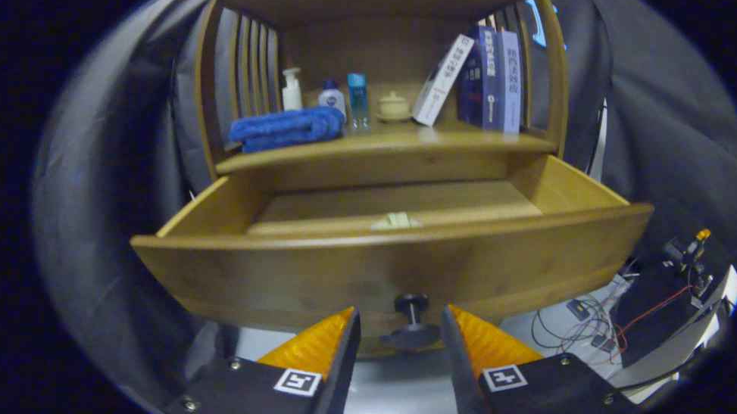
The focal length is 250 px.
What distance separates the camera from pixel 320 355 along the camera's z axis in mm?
88

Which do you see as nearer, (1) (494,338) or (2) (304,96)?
(1) (494,338)

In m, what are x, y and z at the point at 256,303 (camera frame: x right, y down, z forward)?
(-0.092, 0.085, 0.169)

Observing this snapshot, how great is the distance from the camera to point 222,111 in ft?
1.993

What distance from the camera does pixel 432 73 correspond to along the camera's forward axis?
49.8 cm

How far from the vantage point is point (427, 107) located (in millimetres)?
443

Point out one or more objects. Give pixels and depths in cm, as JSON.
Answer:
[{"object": "bench", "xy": [395, 141], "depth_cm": 32.7}, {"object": "wooden cabinet", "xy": [380, 49], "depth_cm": 52.4}]

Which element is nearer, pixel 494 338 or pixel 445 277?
pixel 494 338

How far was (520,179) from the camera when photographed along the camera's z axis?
1.284 ft

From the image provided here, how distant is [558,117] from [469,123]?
0.229 meters

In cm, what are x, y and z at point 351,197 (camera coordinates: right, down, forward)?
(-3.1, -1.9, 44.0)

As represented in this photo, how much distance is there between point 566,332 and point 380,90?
117.4cm

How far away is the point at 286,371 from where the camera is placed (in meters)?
0.066

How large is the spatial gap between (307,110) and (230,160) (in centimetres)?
14.9

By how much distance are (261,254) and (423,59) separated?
65.1 centimetres

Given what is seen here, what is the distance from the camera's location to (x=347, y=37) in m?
0.505

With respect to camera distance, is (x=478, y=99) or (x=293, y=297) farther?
(x=478, y=99)

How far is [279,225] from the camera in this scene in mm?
387
